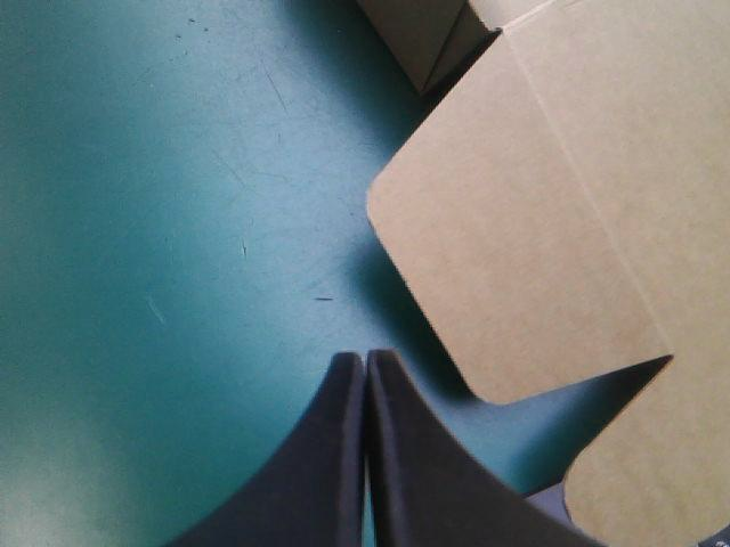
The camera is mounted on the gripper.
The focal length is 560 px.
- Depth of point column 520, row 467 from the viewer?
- I'd estimate 305 mm.
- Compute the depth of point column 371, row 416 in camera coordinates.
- That's 96 mm.
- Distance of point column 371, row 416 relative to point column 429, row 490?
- Estimated: 27 mm.
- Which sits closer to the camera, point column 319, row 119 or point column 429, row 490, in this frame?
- Point column 429, row 490, it seems.
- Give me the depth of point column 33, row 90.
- It's about 322 mm away.
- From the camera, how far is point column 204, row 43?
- Point column 204, row 43 sits about 342 mm away.
